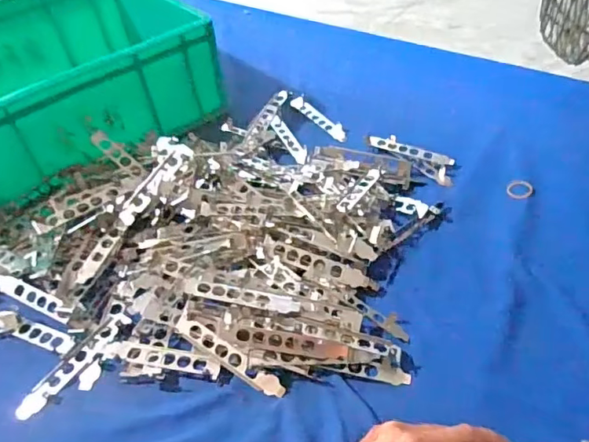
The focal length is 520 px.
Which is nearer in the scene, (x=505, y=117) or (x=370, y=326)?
(x=370, y=326)

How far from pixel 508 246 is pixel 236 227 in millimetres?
302

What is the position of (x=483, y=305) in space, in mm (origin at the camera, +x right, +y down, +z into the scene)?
(194, 86, 509)

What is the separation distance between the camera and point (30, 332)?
1.809 feet

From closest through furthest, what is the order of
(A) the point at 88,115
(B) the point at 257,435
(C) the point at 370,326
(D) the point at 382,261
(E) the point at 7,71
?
1. (B) the point at 257,435
2. (C) the point at 370,326
3. (D) the point at 382,261
4. (A) the point at 88,115
5. (E) the point at 7,71

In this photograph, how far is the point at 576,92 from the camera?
0.76 metres

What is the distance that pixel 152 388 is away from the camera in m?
0.48

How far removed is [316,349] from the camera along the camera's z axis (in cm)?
47.7

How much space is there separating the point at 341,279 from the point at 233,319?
118 millimetres

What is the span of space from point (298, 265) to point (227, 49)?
0.55 meters

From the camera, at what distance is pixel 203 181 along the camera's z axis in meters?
0.63

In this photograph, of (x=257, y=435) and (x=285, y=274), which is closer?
(x=257, y=435)

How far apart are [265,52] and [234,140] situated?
297 millimetres

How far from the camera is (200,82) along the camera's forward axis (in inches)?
30.01

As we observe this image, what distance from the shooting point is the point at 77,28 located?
904 millimetres

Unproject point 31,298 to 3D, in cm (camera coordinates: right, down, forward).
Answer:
(-27.2, 8.3, 57.8)

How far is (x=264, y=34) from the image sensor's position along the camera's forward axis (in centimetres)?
100.4

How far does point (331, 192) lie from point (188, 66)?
0.943ft

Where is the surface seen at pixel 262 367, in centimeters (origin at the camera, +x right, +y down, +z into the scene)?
(-2.6, 13.4, 47.6)

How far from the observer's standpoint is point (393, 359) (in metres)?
0.47

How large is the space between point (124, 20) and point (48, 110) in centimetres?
35.5

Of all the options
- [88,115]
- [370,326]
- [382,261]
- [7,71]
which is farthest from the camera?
[7,71]

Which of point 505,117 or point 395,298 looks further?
point 505,117
